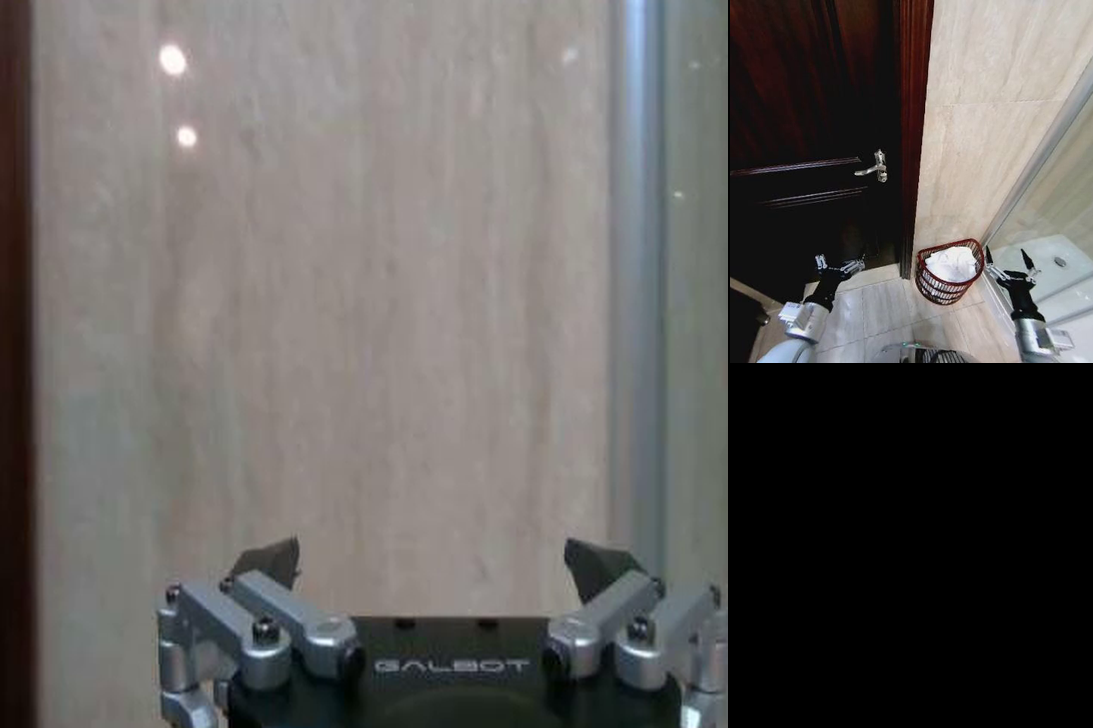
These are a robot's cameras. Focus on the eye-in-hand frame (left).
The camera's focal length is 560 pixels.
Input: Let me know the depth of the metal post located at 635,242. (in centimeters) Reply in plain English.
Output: The depth of the metal post located at 635,242 is 52.9cm.
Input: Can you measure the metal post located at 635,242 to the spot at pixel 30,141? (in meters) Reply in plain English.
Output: From the metal post located at 635,242 to the spot at pixel 30,141 it is 0.516m.
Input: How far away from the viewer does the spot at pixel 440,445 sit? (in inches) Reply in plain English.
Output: The depth of the spot at pixel 440,445 is 20.2in.
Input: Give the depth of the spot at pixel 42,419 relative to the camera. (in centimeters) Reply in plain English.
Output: The spot at pixel 42,419 has a depth from the camera of 43.7cm.
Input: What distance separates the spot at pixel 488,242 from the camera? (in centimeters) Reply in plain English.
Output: The spot at pixel 488,242 is at a depth of 52.6cm.
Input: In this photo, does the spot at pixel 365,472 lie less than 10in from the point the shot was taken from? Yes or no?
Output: no
